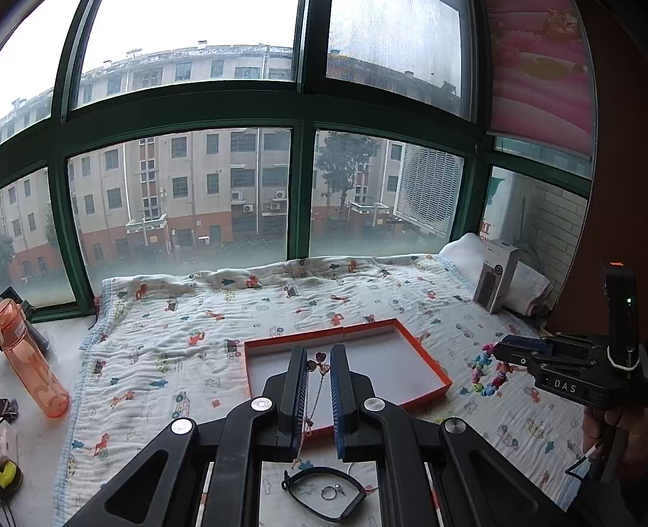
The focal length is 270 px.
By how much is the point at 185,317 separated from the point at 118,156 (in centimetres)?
40.5

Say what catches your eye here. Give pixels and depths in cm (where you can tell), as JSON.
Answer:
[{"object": "white box", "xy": [496, 274], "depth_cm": 56.0}, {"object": "orange water bottle", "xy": [27, 358]}, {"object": "blanket", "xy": [234, 311], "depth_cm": 53.0}, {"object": "flower pendant", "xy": [320, 361]}, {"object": "orange-rimmed shallow tray", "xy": [423, 354], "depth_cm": 42.8}, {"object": "small ring", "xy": [330, 492]}]

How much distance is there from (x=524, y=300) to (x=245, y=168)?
0.79 metres

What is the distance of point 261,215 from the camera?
63.3cm

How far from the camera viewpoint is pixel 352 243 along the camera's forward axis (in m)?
0.77

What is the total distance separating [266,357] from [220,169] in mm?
420

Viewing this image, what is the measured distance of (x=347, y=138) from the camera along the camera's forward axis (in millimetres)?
630

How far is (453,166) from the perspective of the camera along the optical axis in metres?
0.80

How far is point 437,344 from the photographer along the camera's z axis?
0.49 metres

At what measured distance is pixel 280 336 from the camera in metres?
0.48

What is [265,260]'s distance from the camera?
68.4cm

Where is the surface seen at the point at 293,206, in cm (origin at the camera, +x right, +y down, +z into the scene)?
(-7.3, -13.8, 63.1)

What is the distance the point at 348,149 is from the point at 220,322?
20.43 inches

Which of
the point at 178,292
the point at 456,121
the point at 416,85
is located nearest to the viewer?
the point at 178,292

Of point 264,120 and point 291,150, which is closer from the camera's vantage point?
point 264,120

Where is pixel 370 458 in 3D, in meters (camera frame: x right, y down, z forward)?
(0.014, 0.055, 0.060)

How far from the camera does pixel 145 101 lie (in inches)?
14.92
